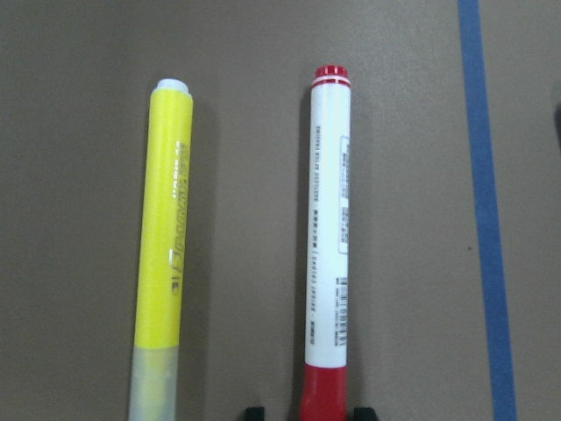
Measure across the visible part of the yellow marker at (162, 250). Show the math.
Real size ≈ 1.5 cm
Endpoints: (140, 249), (184, 251)
Size in pixels = √((184 - 140)² + (251 - 249)²) = 44 px
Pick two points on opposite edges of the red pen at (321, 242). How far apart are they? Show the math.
Real size ≈ 1.4 cm
Endpoints: (307, 242), (347, 243)
Size in pixels = √((347 - 307)² + (243 - 242)²) = 40 px
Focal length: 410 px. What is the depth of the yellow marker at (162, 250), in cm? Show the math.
Distance from the camera = focal length · real size / size in pixels = 410 · 1.5 / 44 = 14.0 cm
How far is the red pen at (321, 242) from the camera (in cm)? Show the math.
Distance from the camera = focal length · real size / size in pixels = 410 · 1.4 / 40 = 14.3 cm
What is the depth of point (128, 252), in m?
0.157
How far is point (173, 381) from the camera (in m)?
0.144
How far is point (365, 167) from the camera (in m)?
0.170
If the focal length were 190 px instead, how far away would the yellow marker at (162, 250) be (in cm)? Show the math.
Distance from the camera = focal length · real size / size in pixels = 190 · 1.5 / 44 = 6.5 cm
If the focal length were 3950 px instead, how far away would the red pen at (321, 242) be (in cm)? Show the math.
Distance from the camera = focal length · real size / size in pixels = 3950 · 1.4 / 40 = 138.2 cm
